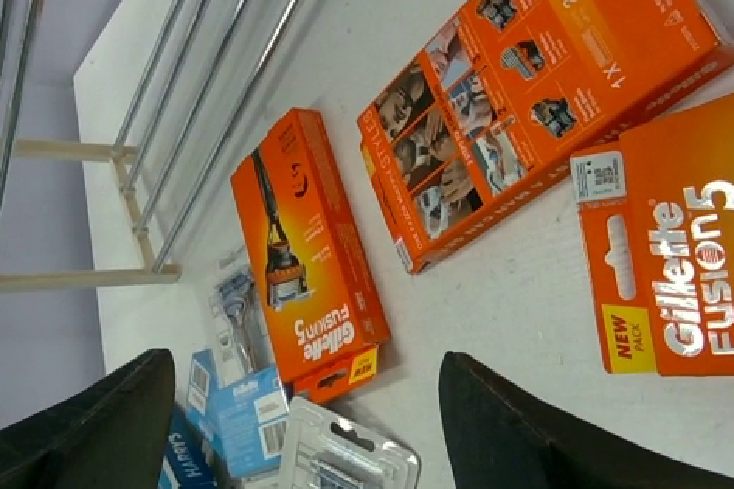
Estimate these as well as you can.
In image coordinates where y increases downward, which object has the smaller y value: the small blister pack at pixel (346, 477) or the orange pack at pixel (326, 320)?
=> The orange pack.
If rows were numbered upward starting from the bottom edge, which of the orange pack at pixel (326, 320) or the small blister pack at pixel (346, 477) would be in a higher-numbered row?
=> The orange pack.
